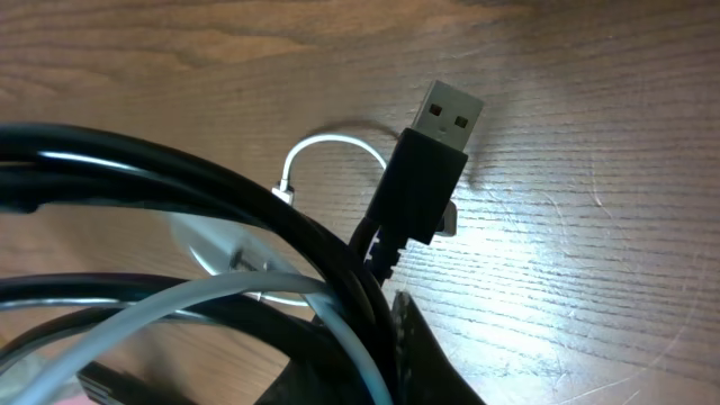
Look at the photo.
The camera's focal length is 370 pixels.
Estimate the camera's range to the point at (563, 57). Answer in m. 0.145
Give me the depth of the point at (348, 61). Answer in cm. 18.6
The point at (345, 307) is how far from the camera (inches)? 3.1
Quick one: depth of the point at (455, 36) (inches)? 6.3
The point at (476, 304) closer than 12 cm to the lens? no
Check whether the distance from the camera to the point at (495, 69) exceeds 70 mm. yes
